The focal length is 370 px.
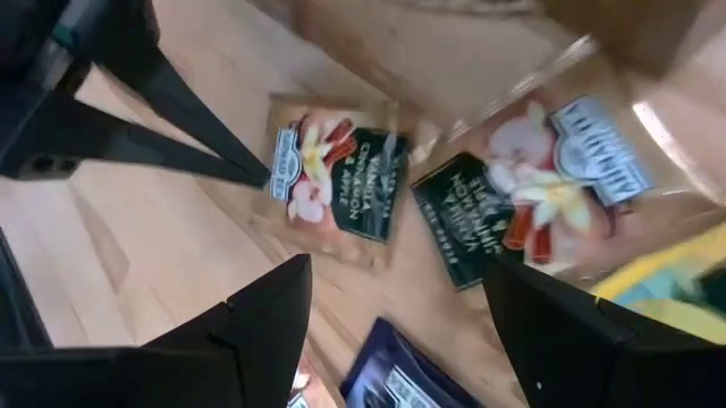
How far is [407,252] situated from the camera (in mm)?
142

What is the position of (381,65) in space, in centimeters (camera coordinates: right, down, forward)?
(0.5, -5.7, 14.9)

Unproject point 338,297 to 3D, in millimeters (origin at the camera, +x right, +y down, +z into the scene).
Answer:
(-14, 40, 158)

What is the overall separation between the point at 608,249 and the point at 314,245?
0.365 ft

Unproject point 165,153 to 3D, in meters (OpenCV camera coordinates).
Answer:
(-0.074, -0.018, 0.132)

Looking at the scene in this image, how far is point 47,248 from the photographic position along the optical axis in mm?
315

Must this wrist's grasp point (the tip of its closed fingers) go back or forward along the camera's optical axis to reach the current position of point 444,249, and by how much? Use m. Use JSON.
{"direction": "forward", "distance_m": 0.024}

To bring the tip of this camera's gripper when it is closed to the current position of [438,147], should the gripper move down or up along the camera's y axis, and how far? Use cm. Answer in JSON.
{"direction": "up", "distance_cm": 3.9}

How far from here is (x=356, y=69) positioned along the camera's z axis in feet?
0.511

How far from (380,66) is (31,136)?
117mm

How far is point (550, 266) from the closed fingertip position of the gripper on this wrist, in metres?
0.046

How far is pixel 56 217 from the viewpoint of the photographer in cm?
30.7

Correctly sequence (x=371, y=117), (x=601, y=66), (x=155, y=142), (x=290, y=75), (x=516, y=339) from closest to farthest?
(x=516, y=339), (x=601, y=66), (x=155, y=142), (x=371, y=117), (x=290, y=75)

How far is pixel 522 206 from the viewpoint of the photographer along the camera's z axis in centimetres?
11.8

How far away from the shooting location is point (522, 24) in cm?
12.2

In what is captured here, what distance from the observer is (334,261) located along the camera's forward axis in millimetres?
159

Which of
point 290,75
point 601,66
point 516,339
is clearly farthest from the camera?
point 290,75

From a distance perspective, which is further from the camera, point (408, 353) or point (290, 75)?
point (290, 75)

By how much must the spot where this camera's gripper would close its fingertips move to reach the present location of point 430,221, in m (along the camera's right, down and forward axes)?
(0.012, -0.012, 0.027)

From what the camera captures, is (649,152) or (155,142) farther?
(155,142)

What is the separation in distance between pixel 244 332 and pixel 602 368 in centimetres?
6.0

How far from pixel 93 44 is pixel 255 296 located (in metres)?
0.098

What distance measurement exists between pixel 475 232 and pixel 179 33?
0.213 metres

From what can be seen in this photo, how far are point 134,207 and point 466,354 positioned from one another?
0.749 ft

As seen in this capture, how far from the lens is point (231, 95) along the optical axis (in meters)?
0.196

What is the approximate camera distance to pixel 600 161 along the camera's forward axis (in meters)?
0.107

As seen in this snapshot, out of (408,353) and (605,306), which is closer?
(605,306)
